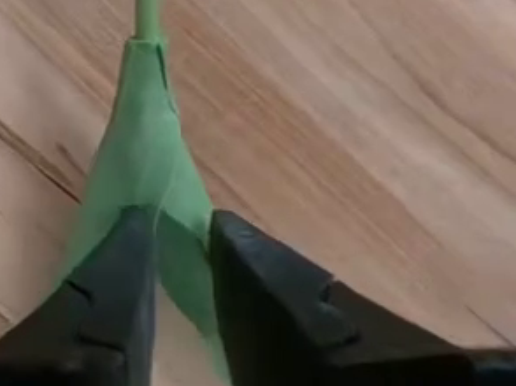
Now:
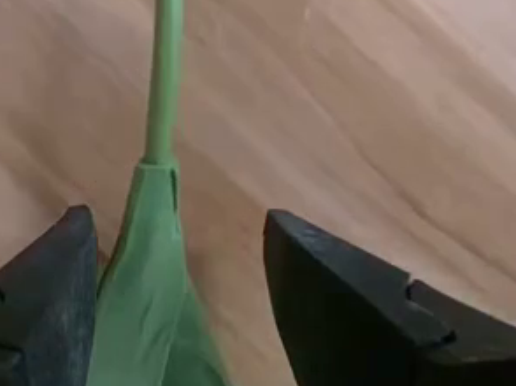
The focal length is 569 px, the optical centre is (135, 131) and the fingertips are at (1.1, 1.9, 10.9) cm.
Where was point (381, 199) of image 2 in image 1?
[400, 89]
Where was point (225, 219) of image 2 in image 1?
[245, 105]
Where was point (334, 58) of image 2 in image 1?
out of view
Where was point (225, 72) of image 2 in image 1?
out of view
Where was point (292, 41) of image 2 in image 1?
out of view
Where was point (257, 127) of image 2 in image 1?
[279, 15]
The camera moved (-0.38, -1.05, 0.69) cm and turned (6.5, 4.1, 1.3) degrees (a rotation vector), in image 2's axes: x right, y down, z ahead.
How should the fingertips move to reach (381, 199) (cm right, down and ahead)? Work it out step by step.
Match in image 1: (400, 89)
Lens distortion: small
Without the rotation = (400, 89) rotated by (-6.5, -4.1, -1.3) degrees = (351, 149)
Parallax in y = 149 − 199 = -50 px
Pixels from centre = 149 − 131 = 18 px
Depth = (focal length × move down − pixels from centre × move ahead) ÷ parallax = (569 × (-1.05) − 18 × 0.69) ÷ (-50) = (-597.45 − 12.42) ÷ (-50) = -609.87 ÷ (-50) = 12.2 cm
Right of the camera = (x − centre x) × depth ÷ focal length = (381 − 135) × 12.2 ÷ 569 = 5.3 cm
Down from the camera = (y − centre y) × depth ÷ focal length = (199 − 131) × 12.2 ÷ 569 = 1.5 cm
From the fingertips = (right, down, depth) − fingertips = (5.3, 1.5, 12.2) − (1.1, 1.9, 10.9) = (4.2, -0.4, 1.3) cm
If I closed now, would that point be between the fingertips? maybe
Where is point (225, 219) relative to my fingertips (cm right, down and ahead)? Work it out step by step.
Match in image 1: (245, 105)
Lens distortion: small
Without the rotation = (245, 105) rotated by (-6.5, -4.1, -1.3) degrees = (203, 168)
Parallax in y = 168 − 219 = -51 px
Pixels from centre = 168 − 131 = 37 px
Depth = (focal length × move down − pixels from centre × move ahead) ÷ parallax = (569 × (-1.05) − 37 × 0.69) ÷ (-51) = (-597.45 − 25.53) ÷ (-51) = -622.98 ÷ (-51) = 12.2 cm
Right of the camera = (x − centre x) × depth ÷ focal length = (225 − 135) × 12.2 ÷ 569 = 1.9 cm
Down from the camera = (y − centre y) × depth ÷ focal length = (219 − 131) × 12.2 ÷ 569 = 1.9 cm
From the fingertips = (right, down, depth) − fingertips = (1.9, 1.9, 12.2) − (1.1, 1.9, 10.9) = (0.8, 0.0, 1.3) cm
If I closed now, would that point be between the fingertips? maybe
